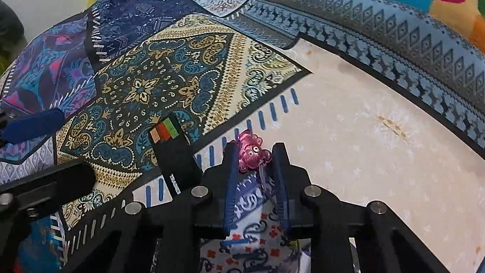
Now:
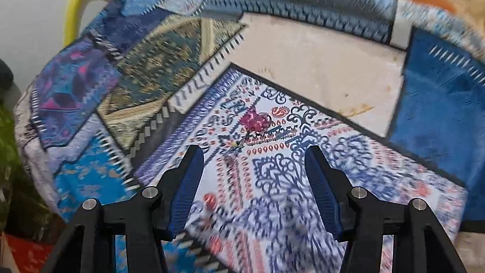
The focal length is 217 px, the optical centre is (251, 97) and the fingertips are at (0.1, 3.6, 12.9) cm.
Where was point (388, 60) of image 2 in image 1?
[481, 183]
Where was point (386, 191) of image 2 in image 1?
out of view
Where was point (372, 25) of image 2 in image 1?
[481, 123]
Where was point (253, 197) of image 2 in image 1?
out of view
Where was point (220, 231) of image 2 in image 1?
out of view
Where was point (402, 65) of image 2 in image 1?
out of view
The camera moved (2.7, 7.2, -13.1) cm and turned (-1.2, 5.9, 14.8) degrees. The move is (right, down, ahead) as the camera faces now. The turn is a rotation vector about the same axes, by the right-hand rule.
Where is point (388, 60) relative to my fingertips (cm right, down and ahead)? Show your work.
In image 1: (481, 183)
Lens distortion: too large to triangulate
Depth by eye ≈ 25.1 cm
Right of the camera ≈ 18.9 cm
Down from the camera ≈ -5.0 cm
Offset = (right, down, depth) - fingertips = (18.9, -5.0, 25.1) - (0.1, 3.6, 12.9) = (18.8, -8.6, 12.2) cm
Would the fingertips close on that exact spot? no
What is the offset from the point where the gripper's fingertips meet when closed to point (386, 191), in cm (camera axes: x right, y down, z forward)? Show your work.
In image 1: out of view, so can't triangulate
Depth by eye ≈ 14.7 cm
Right of the camera ≈ 11.6 cm
Down from the camera ≈ 8.1 cm
Offset = (right, down, depth) - fingertips = (11.6, 8.1, 14.7) - (0.1, 3.6, 12.9) = (11.5, 4.5, 1.8) cm
Would the fingertips close on that exact spot? no
